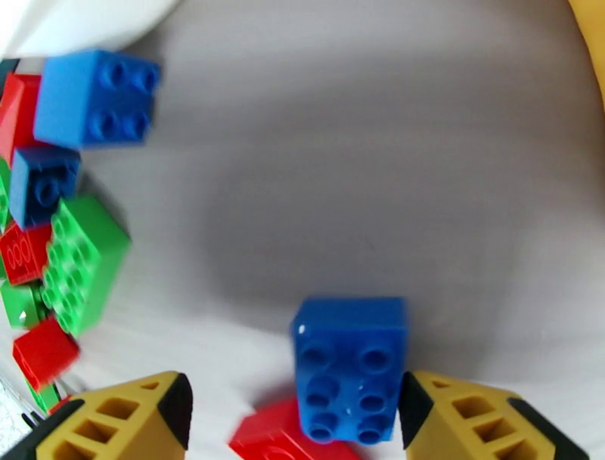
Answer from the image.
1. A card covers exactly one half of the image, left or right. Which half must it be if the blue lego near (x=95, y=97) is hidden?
Left.
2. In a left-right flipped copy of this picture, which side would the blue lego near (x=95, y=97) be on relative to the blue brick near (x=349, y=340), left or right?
Right.
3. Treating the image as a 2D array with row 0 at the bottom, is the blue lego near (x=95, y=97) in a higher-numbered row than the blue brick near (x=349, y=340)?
Yes.
